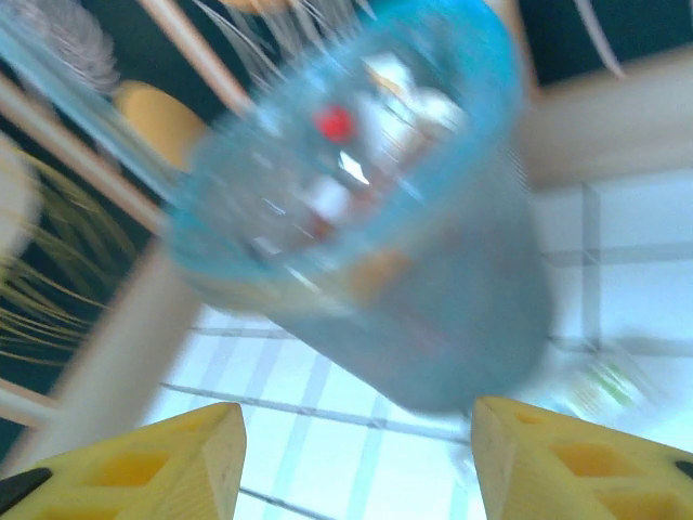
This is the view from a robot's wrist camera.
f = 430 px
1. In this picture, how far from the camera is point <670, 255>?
Maybe 15.7 in.
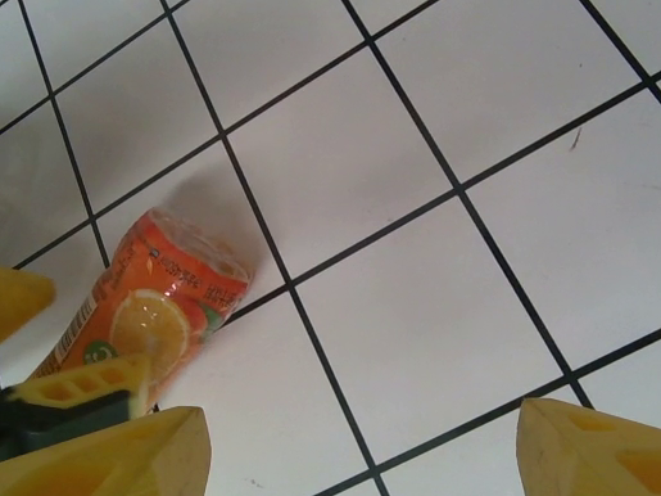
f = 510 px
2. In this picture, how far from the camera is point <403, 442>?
Maybe 9.3 in.
